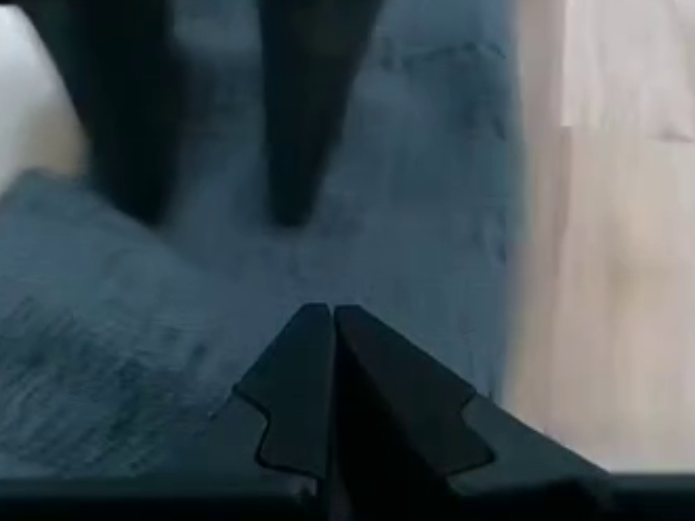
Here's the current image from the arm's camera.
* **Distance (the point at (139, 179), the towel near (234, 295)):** 44 millimetres
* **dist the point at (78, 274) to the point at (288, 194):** 51 millimetres
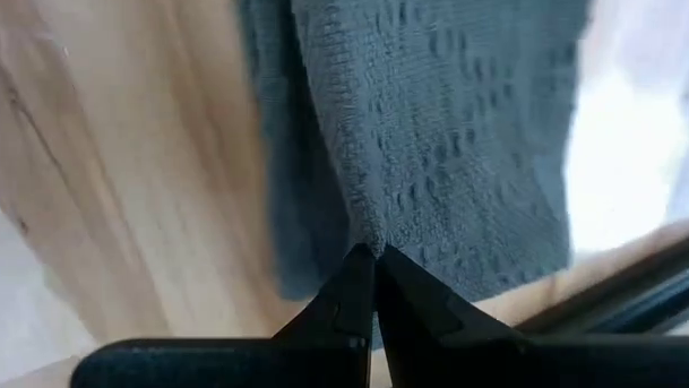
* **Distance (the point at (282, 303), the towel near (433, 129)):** 85 millimetres
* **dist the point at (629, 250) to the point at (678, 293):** 85 millimetres
